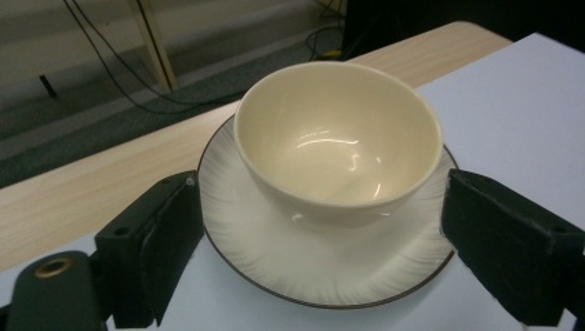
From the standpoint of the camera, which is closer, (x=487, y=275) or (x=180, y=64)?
(x=487, y=275)

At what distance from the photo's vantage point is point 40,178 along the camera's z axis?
261 millimetres

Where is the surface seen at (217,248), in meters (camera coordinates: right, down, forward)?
(-0.041, 0.047, 0.166)

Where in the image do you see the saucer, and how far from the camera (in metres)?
(235, 228), 0.195 metres

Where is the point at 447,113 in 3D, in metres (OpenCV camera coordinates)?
(0.149, -0.049, 0.282)

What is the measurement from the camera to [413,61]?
37.0 cm

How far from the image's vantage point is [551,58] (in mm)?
343

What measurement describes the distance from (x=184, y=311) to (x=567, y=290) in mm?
174

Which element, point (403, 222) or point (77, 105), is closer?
point (403, 222)

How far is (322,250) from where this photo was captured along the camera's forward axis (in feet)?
0.63

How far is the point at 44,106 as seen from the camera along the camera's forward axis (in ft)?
4.38

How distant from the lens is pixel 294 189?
0.727 feet

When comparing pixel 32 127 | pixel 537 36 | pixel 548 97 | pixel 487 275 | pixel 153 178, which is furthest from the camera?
pixel 32 127

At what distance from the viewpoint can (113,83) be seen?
1.42 metres

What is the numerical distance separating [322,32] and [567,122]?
1.56 meters

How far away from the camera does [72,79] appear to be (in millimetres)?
1440

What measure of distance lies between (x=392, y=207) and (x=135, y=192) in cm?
20.9

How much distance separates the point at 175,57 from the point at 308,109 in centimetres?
152.1
